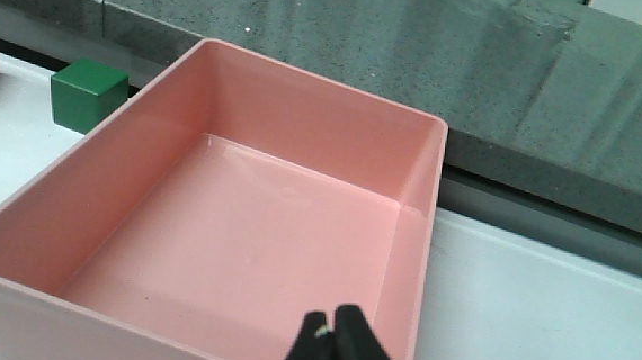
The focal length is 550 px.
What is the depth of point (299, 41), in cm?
58.4
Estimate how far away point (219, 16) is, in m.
0.574
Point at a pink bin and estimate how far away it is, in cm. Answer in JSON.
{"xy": [256, 192], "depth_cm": 51.7}
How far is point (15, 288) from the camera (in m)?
0.271
